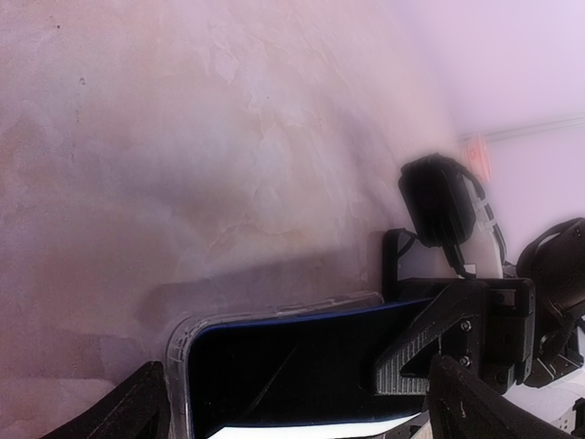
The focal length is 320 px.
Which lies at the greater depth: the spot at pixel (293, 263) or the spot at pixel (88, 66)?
It would be the spot at pixel (293, 263).

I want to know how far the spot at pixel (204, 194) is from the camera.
Close to 12.3cm.

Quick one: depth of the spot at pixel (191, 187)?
Depth: 11.9cm.

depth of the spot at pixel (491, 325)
It's about 15.6cm away.

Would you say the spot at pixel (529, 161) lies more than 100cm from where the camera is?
no

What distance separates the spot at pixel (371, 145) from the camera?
It's 25.3cm away.

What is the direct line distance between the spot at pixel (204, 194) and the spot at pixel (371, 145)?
17.0cm or so.

